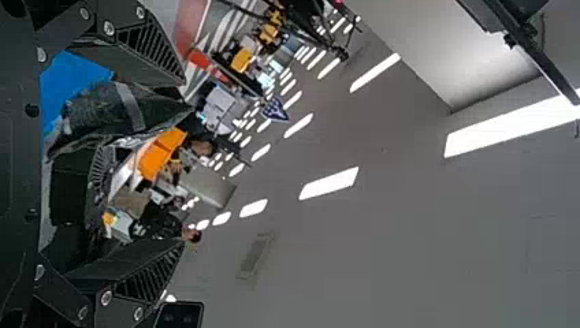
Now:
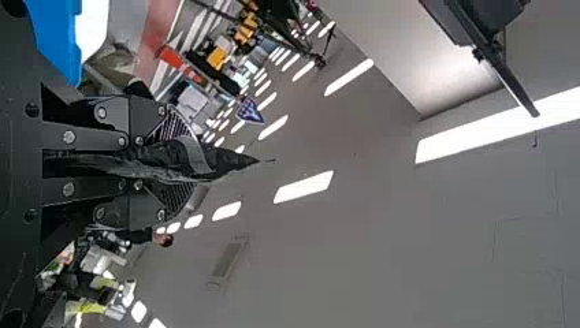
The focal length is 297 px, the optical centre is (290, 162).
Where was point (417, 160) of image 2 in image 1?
[446, 155]
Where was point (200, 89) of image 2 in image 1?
[227, 89]
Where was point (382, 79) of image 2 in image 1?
[409, 74]
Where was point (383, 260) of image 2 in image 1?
[410, 256]
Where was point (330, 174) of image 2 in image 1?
[355, 170]
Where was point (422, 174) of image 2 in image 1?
[451, 169]
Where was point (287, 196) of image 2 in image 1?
[313, 193]
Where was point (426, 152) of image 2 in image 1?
[455, 146]
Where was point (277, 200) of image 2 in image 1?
[302, 197]
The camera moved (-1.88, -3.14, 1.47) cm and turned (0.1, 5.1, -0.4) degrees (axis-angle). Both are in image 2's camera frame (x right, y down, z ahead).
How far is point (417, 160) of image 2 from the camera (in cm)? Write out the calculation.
In image 1: (446, 155)
Lens distortion: small
With the camera's turn undone = (446, 155) rotated by (-0.1, -5.1, 0.4) degrees = (414, 157)
Parallax in x = 414 - 417 = -3 px, too small to triangulate
Estimated depth ≈ 250.3 cm
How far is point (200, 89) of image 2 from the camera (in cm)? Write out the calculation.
In image 1: (227, 89)
Lens distortion: small
With the camera's turn undone = (227, 89) rotated by (-0.1, -5.1, 0.4) degrees = (199, 87)
Parallax in y = 87 - 89 = -2 px, too small to triangulate
Estimated depth ≈ 870.5 cm
